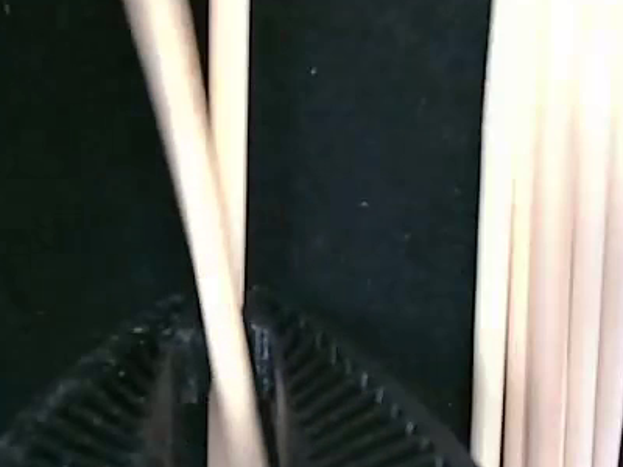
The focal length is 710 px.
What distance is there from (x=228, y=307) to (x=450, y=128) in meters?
0.050

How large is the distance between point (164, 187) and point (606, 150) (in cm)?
7.8

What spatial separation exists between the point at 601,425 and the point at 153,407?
9.0 centimetres

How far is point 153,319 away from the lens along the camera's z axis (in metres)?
0.115

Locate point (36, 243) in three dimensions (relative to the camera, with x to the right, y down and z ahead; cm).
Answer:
(-5.0, 0.2, 12.6)

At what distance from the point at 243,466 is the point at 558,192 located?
0.245 feet

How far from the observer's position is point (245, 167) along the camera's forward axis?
0.410 feet

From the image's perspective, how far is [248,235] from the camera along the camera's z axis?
0.421 feet

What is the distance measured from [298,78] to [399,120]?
0.019 m

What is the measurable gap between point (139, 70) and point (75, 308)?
0.045 meters

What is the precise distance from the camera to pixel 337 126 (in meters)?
0.125

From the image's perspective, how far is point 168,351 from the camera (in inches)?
4.29

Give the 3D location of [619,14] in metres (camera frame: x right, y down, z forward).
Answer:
(0.052, -0.037, 0.122)

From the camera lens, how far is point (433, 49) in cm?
12.3

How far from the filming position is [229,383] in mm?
124

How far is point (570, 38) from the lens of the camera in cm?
12.2

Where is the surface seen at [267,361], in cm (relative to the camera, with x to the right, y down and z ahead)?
(-0.7, 2.1, 11.8)

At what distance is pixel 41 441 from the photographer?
8.9 cm
